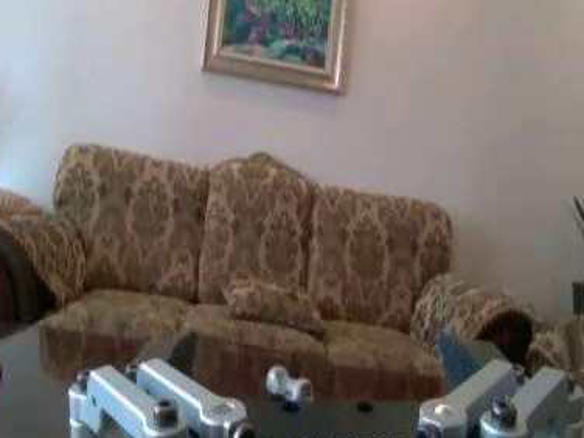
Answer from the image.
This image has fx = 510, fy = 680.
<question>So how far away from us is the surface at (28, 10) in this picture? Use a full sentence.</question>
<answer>From the viewpoint of this photo, the surface at (28, 10) is 276 centimetres away.</answer>
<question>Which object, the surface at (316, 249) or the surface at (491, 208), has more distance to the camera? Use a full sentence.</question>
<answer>Comparing the surface at (491, 208) and the surface at (316, 249), the more distant object is the surface at (491, 208).</answer>
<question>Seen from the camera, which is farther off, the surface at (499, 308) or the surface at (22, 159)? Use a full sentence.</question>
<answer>Between the surface at (22, 159) and the surface at (499, 308), the one that lies farther from the camera is the surface at (22, 159).</answer>
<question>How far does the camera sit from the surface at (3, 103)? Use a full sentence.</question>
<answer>The surface at (3, 103) appears at a camera distance of 277 centimetres.</answer>
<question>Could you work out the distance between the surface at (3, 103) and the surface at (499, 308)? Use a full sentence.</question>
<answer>The estimated distance from the surface at (499, 308) to the surface at (3, 103) is 266 centimetres.</answer>
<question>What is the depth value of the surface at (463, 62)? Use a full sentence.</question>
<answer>In this image, the depth of the surface at (463, 62) is roughly 303 centimetres.</answer>
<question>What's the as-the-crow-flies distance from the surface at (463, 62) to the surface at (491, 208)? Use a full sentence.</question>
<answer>The 3D distance between the surface at (463, 62) and the surface at (491, 208) comes to 69 centimetres.</answer>
